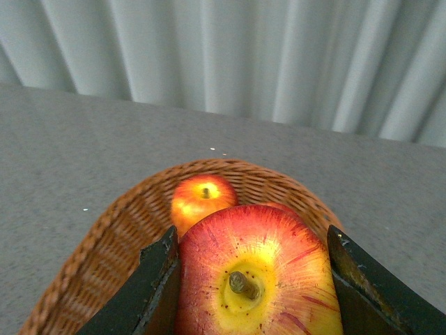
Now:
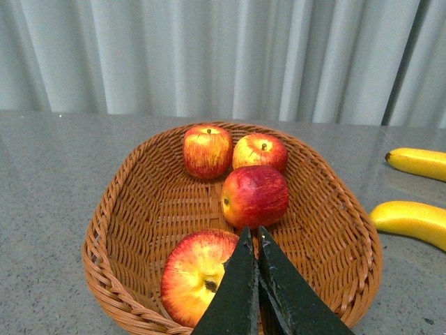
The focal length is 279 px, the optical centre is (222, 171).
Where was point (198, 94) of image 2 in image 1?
[234, 88]
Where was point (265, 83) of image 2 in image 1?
[320, 79]
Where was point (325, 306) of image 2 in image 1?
on the gripper
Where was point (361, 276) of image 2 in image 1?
out of view
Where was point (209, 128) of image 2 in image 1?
[207, 185]
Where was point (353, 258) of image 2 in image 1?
out of view
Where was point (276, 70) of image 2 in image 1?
[338, 65]
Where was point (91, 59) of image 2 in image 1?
[115, 38]
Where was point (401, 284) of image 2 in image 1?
out of view
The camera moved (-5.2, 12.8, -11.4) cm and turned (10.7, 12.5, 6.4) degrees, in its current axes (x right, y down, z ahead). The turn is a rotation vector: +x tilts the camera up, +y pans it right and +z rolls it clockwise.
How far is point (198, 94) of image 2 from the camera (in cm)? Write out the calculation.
Same point in image 1: (234, 88)
Lens distortion: small
Corrected for the turn = (234, 88) rotated by (-10.7, -12.5, -6.4) degrees = (167, 144)
Disparity in y = 144 - 94 = 50 px
Pixels from centre = 144 - 171 = -27 px
Depth = (focal length * move down - pixels from centre * move ahead) / disparity = (279 * 12.8 - (-27) * (-11.4)) / 50 = (3571.2 - 307.8) / 50 = 3263.4 / 50 = 65.3 cm
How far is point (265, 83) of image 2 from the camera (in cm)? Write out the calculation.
Same point in image 1: (320, 79)
Lens distortion: small
Corrected for the turn = (320, 79) rotated by (-10.7, -12.5, -6.4) degrees = (246, 131)
Disparity in y = 131 - 83 = 48 px
Pixels from centre = 131 - 171 = -40 px
Depth = (focal length * move down - pixels from centre * move ahead) / disparity = (279 * 12.8 - (-40) * (-11.4)) / 48 = (3571.2 - 456) / 48 = 3115.2 / 48 = 64.9 cm
